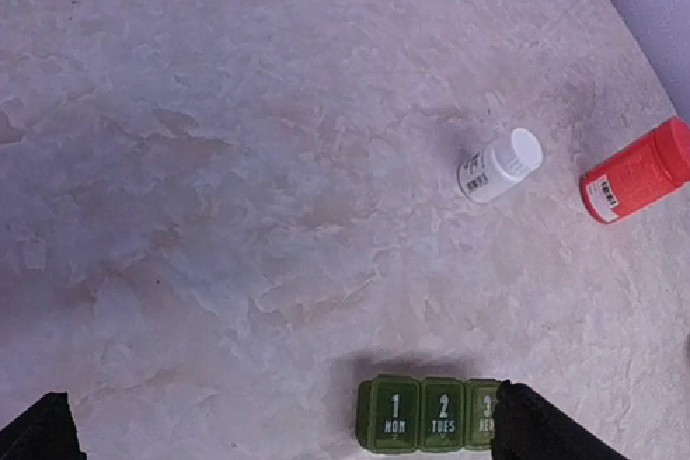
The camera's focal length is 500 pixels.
Horizontally in the frame, is the small white bottle located at (512, 156) to the right or left of the hand? Answer: Right.
I need the small white bottle located at (512, 156) at the red-orange bottle located at (665, 159). Do I move it left or right in the picture? Answer: Right.
